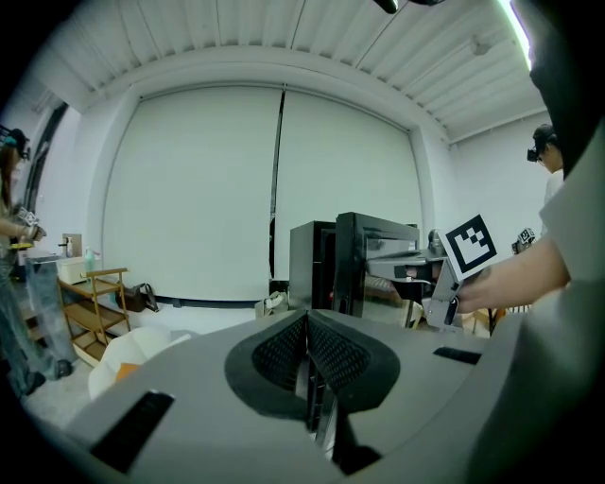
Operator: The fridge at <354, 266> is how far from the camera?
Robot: Approximately 0.227 metres.
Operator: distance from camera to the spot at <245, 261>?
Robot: It's roughly 1.029 metres from the lens.
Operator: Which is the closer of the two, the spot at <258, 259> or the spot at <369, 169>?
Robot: The spot at <258, 259> sits closer.
